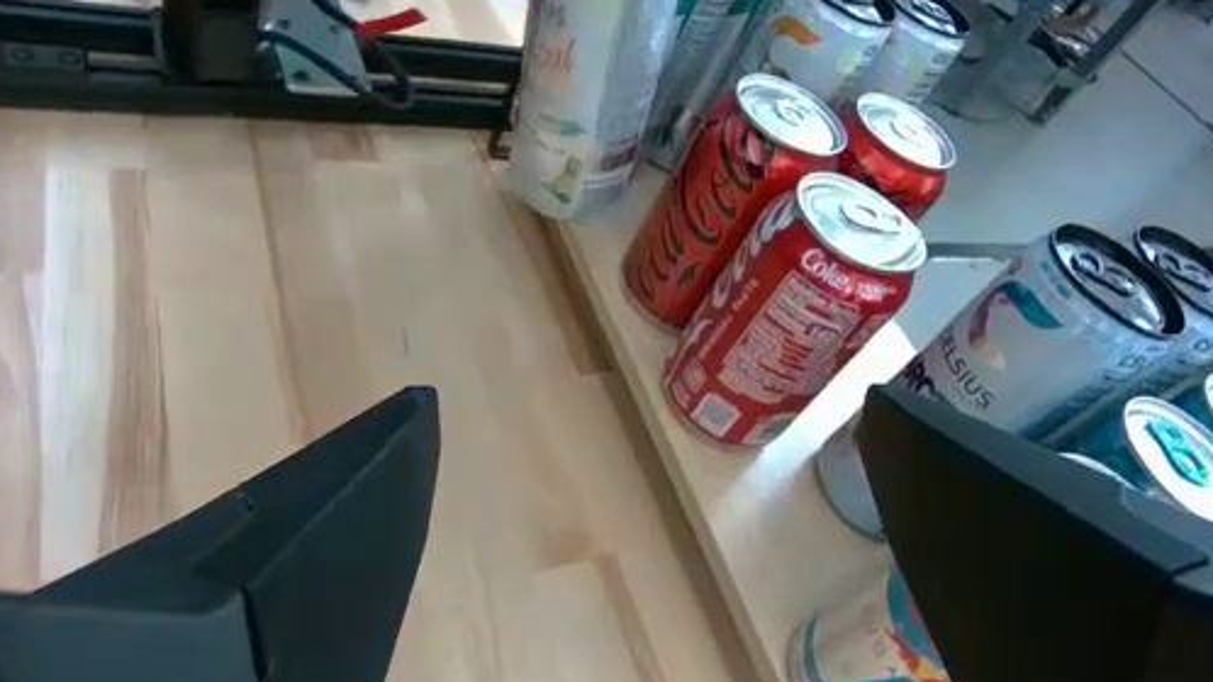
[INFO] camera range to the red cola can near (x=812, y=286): 297 mm
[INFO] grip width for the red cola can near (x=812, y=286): 61 mm
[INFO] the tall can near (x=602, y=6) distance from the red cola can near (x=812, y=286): 129 mm
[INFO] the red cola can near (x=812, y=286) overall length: 130 mm
